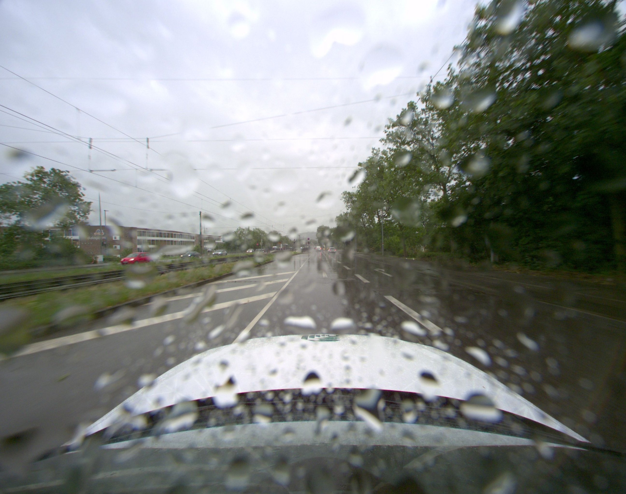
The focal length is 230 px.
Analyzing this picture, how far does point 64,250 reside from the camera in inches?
1121

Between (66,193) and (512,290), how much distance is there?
40593mm

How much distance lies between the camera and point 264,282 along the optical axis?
1024 cm

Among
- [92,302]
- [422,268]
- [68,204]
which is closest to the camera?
[92,302]

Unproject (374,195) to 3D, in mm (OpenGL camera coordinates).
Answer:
(6551, 5608, -26637)

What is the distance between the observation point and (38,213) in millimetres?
24007

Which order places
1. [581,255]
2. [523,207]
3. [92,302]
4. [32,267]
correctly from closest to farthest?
[92,302] < [581,255] < [523,207] < [32,267]

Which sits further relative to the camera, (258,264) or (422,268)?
(258,264)

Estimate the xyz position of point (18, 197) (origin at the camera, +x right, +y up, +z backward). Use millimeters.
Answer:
(-32786, 5178, -25726)

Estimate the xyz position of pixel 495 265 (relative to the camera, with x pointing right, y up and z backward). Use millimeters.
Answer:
(9534, -1076, -12535)

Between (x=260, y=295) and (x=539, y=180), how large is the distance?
11596 millimetres

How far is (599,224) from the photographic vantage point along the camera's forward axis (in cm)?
838

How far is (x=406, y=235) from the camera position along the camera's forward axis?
27784 millimetres

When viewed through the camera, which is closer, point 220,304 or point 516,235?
point 220,304

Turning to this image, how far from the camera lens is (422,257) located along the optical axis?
2149 cm

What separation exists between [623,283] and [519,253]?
434cm

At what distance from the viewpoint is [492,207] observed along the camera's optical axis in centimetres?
1212

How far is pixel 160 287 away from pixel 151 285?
0.35 meters

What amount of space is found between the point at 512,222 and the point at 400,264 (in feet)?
24.1

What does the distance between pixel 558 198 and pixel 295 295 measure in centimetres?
1116

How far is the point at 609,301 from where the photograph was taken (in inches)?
219

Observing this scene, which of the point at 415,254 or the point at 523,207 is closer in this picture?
the point at 523,207

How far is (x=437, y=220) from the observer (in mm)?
18955
